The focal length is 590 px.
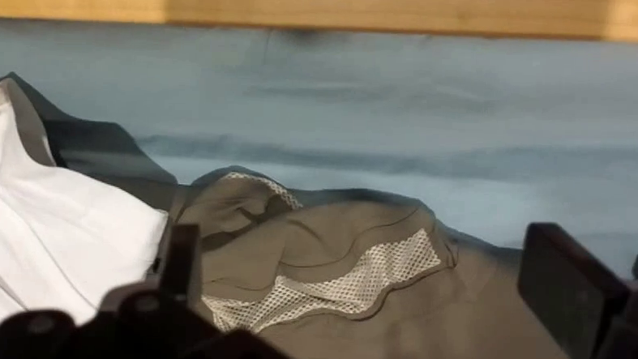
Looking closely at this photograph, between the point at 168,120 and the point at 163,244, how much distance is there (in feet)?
0.275

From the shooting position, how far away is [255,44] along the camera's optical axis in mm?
366

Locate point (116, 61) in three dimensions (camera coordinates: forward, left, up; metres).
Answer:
(0.375, 0.131, 0.076)

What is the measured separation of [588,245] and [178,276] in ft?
1.182

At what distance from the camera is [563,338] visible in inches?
5.80

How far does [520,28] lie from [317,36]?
0.157 metres

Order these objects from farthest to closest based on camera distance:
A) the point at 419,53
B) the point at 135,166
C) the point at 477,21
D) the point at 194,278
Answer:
the point at 135,166, the point at 419,53, the point at 477,21, the point at 194,278

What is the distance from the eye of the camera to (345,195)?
414 mm

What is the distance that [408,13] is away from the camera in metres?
0.227

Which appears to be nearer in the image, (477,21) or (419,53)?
(477,21)

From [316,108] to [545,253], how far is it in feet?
0.806

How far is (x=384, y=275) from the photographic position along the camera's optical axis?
42.5cm

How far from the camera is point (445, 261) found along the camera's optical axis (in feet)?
1.346

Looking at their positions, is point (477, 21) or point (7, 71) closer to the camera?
point (477, 21)

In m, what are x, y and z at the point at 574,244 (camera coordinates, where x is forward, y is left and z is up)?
(0.151, -0.061, -0.016)

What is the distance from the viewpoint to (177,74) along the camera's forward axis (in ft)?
1.238

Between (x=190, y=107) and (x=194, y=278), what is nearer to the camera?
(x=194, y=278)

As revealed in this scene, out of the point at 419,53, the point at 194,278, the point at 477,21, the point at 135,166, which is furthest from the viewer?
the point at 135,166

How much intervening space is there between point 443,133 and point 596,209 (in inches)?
4.42

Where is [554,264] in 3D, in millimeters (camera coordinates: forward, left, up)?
(151, -56, -21)

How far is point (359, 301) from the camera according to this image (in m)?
0.429

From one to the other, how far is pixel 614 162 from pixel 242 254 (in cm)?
24.5

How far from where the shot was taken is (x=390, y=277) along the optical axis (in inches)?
16.73
